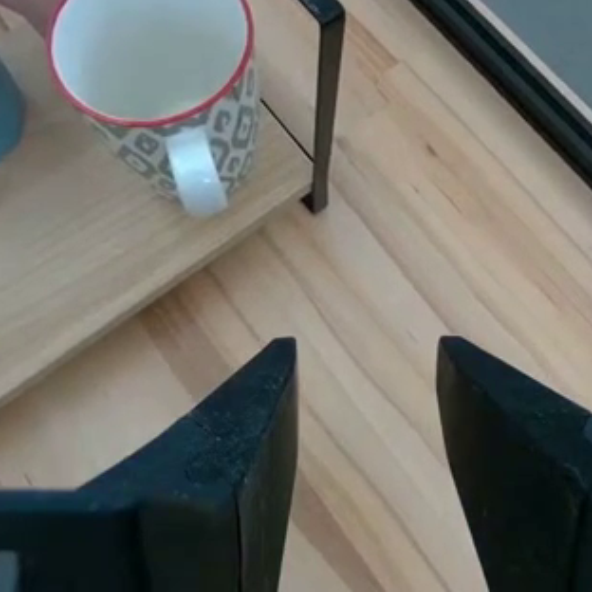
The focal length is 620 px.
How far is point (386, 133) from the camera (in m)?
0.408
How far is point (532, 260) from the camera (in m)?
0.380
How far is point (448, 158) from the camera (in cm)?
40.3
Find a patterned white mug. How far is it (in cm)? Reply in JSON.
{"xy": [150, 40], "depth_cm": 28.1}
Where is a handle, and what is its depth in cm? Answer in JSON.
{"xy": [188, 147], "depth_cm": 24.4}
